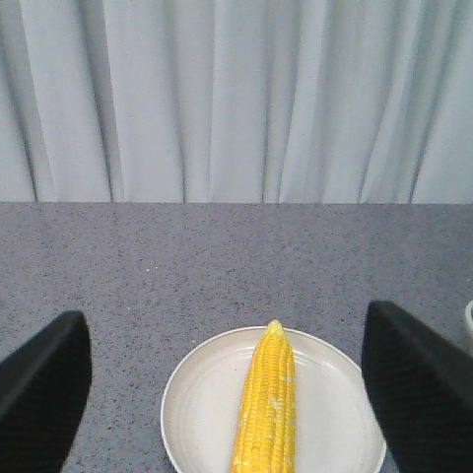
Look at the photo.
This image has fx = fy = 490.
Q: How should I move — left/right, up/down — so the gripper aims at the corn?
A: Right by 35 mm / down by 223 mm
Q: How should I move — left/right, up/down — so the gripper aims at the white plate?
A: Right by 103 mm / down by 263 mm
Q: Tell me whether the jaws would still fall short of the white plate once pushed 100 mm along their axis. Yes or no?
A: Yes
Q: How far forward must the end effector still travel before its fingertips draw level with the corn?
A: 191 mm
